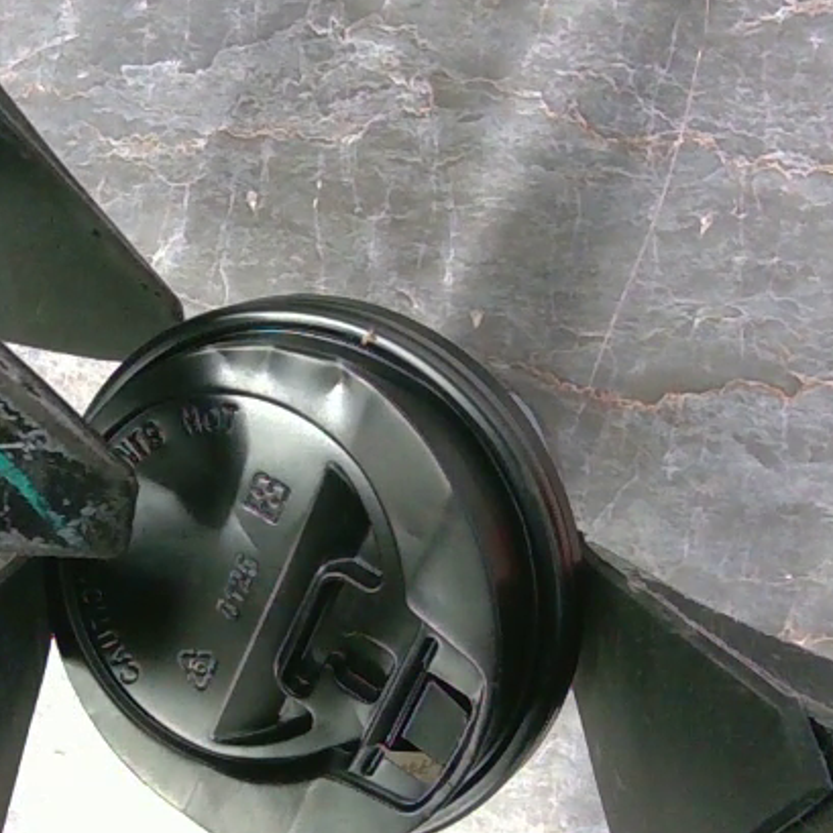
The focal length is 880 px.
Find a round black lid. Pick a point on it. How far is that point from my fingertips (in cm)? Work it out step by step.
Where the fingertips would meet: pixel (304, 562), depth ~ 15.0 cm
Round black lid: pixel (320, 634), depth ~ 12.8 cm
Forward = object depth - fingertip depth = 12.8 - 15.0 = -2.2 cm
Right of the fingertips ~ 0.3 cm
Down from the fingertips ~ 0.8 cm
Straight-line distance = sqrt(forward**2 + right**2 + down**2) = sqrt((-2.2)**2 + 0.3**2 + 0.8**2) = 2.4 cm
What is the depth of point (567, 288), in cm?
21.9
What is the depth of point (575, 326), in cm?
21.8
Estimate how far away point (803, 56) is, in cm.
19.7
